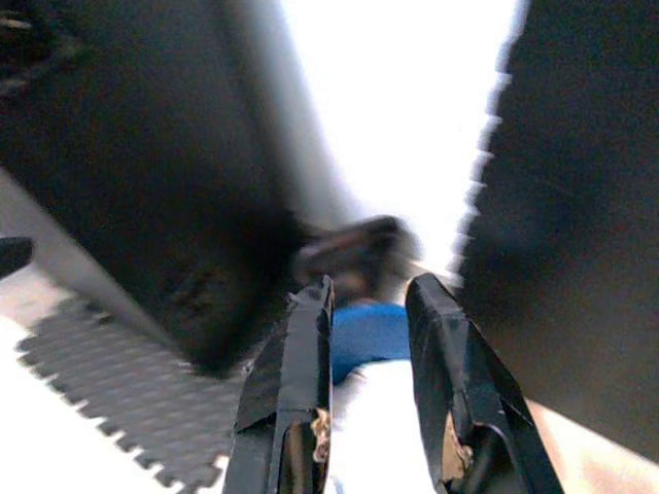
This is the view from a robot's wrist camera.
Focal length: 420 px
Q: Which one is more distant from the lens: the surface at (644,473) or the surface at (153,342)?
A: surface at (153,342)
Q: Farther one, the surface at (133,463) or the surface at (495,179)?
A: surface at (133,463)
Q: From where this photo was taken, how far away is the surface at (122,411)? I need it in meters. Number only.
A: 0.797
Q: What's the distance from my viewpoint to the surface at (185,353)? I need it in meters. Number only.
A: 0.730
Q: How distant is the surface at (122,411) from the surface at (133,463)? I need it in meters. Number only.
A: 0.105
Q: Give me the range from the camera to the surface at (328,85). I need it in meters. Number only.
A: 0.662
